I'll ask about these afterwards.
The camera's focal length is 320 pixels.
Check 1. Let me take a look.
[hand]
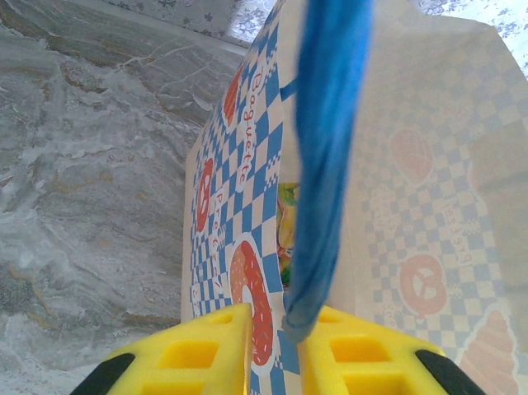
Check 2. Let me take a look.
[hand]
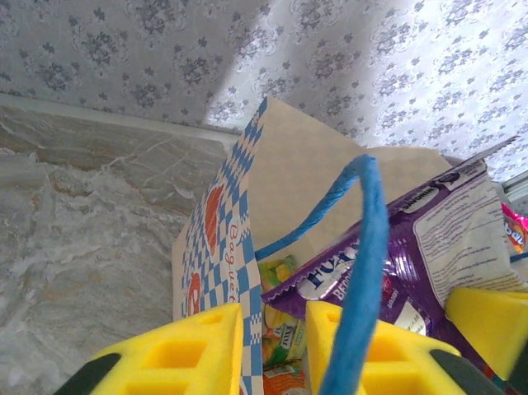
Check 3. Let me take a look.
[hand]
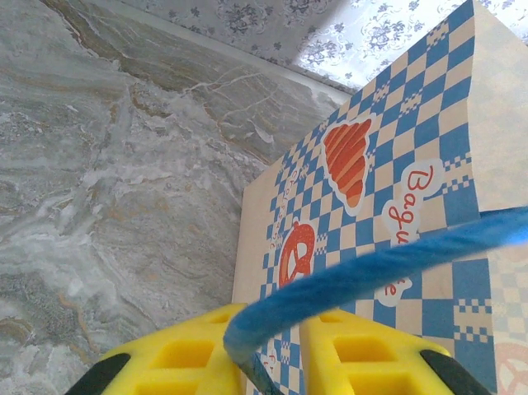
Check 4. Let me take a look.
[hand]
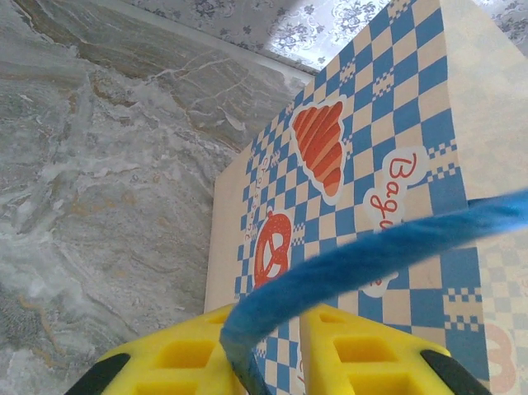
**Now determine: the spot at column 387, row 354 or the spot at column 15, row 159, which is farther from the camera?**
It would be the spot at column 15, row 159.

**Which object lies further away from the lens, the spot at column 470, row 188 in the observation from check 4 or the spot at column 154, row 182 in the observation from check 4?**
The spot at column 154, row 182 in the observation from check 4 sits farther back.

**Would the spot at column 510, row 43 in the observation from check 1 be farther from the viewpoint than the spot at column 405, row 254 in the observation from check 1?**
Yes

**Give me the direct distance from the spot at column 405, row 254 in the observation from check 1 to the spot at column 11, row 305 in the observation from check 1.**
Roughly 36.2 cm.

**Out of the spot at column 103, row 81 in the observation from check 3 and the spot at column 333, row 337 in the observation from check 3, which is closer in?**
the spot at column 333, row 337 in the observation from check 3

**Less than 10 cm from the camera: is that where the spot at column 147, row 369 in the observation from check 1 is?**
Yes

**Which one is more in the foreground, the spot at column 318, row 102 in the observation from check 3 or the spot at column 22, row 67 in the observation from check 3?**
The spot at column 22, row 67 in the observation from check 3 is closest.

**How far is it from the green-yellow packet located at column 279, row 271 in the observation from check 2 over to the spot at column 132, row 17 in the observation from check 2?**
I get 34.9 cm.

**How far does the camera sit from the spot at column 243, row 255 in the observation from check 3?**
It's 33.1 cm away.

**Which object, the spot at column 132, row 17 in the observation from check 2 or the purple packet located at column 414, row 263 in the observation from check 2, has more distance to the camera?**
The spot at column 132, row 17 in the observation from check 2 sits farther back.

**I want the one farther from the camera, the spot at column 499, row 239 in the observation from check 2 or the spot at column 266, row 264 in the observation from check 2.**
The spot at column 266, row 264 in the observation from check 2 is farther.

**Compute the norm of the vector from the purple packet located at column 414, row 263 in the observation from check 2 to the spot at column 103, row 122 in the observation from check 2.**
Around 45.3 cm, point to point.

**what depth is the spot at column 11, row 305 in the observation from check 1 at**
It's about 28.5 cm away.

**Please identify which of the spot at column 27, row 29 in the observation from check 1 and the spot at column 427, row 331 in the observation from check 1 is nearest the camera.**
Closer: the spot at column 427, row 331 in the observation from check 1

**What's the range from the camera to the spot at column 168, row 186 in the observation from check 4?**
Roughly 34.5 cm.

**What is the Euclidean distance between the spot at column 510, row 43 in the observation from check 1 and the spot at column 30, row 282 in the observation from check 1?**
~71.3 cm

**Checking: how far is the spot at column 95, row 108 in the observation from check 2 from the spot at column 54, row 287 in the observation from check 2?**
Estimated: 26.6 cm.

